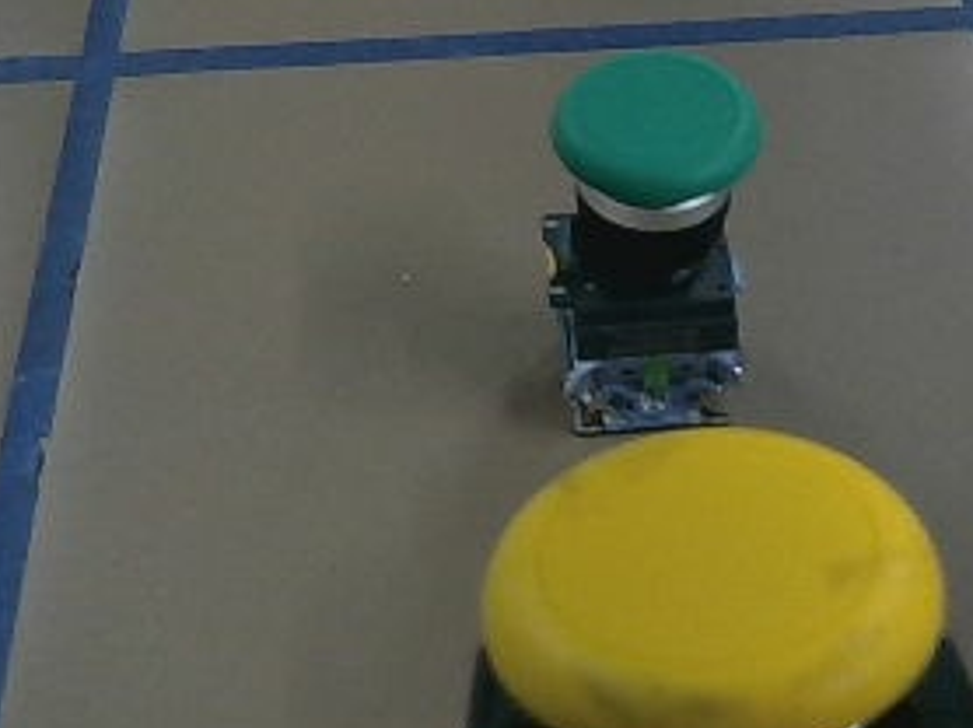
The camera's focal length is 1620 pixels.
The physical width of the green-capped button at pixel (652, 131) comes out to 37 millimetres.
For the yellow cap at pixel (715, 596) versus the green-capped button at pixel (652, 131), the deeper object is the green-capped button.
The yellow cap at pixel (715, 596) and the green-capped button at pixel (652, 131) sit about 158 millimetres from each other.
